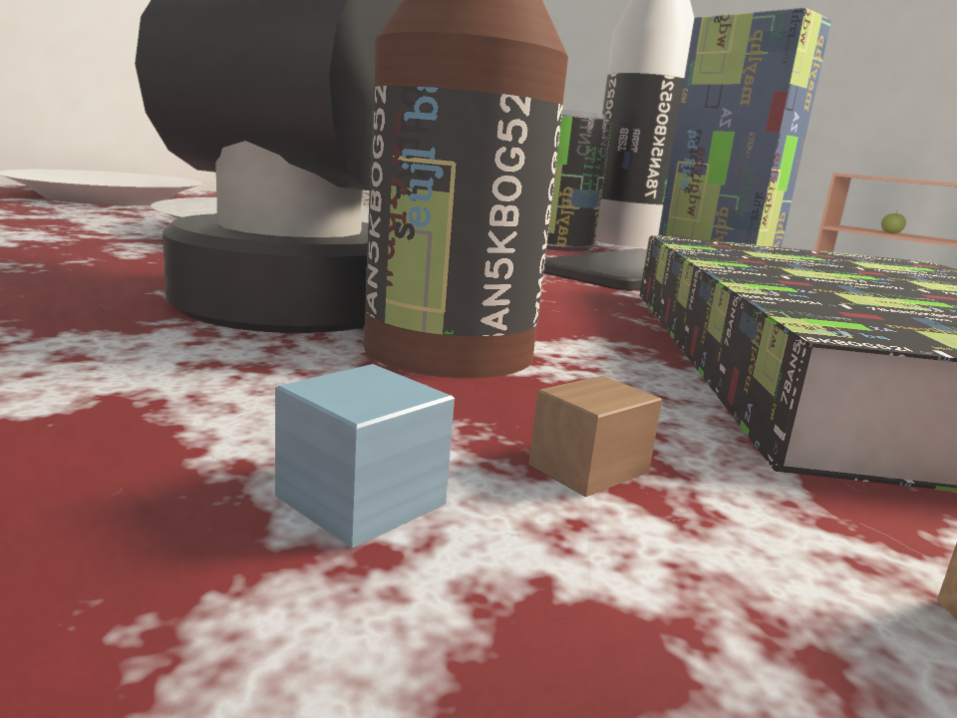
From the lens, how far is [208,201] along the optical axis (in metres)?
0.527

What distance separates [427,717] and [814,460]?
13.3 centimetres

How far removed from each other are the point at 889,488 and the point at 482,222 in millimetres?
137

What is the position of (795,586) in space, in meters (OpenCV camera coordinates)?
(0.061, 0.044, 0.130)

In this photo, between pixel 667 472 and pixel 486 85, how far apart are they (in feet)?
0.406

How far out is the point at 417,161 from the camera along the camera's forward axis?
211 millimetres

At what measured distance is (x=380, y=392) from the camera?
138 millimetres

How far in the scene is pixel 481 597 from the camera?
119mm

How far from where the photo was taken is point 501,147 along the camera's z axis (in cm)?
20.9

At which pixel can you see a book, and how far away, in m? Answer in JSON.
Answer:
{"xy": [819, 354], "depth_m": 0.172}

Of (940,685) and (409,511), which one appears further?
(409,511)

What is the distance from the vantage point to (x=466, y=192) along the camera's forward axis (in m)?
0.211

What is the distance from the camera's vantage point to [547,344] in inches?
11.05

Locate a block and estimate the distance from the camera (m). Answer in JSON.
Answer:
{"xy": [593, 434], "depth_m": 0.152}

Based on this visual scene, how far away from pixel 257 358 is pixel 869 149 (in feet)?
11.582

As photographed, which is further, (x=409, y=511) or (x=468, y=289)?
(x=468, y=289)

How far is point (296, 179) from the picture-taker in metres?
0.264

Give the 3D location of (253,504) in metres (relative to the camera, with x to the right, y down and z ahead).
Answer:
(-0.047, 0.030, 0.142)
